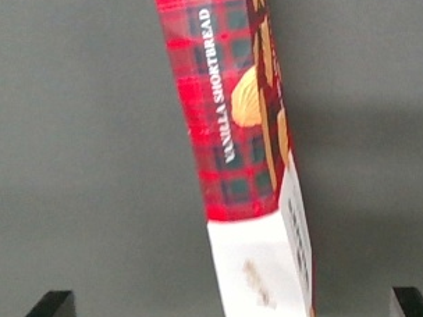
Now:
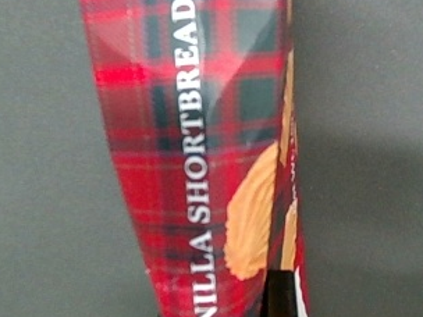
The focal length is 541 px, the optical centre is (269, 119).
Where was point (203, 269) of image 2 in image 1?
[223, 121]
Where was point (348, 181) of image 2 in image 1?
[312, 94]
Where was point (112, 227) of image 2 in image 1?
[172, 132]
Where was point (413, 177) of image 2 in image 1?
[352, 89]
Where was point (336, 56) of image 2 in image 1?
[298, 19]
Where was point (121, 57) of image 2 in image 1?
[186, 33]
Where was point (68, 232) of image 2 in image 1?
[147, 137]
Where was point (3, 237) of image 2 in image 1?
[108, 142]
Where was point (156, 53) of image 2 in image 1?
[200, 31]
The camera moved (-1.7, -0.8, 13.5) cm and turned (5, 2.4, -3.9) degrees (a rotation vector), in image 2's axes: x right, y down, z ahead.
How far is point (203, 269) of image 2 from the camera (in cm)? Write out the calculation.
In image 1: (223, 121)
Lens distortion: small
Corrected for the turn = (223, 121) rotated by (-5, -2.4, 3.9) degrees = (198, 164)
Parallax in y = 164 - 269 = -105 px
Pixels from centre = 164 - 119 = 45 px
Depth = (focal length * move down - pixels from centre * move ahead) / parallax = (541 * (-0.8) - 45 * 13.5) / (-105) = (-432.8 - 607.5) / (-105) = -1040.3 / (-105) = 9.9 cm
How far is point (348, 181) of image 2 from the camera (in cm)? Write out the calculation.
In image 1: (312, 94)
Lens distortion: small
Corrected for the turn = (312, 94) rotated by (-5, -2.4, 3.9) degrees = (289, 143)
Parallax in x = 289 - 348 = -59 px
Pixels from centre = 289 - 269 = 20 px
Depth = (focal length * move right - pixels from centre * move ahead) / parallax = (541 * (-1.7) - 20 * 13.5) / (-59) = (-919.7 - 270) / (-59) = -1189.7 / (-59) = 20.2 cm
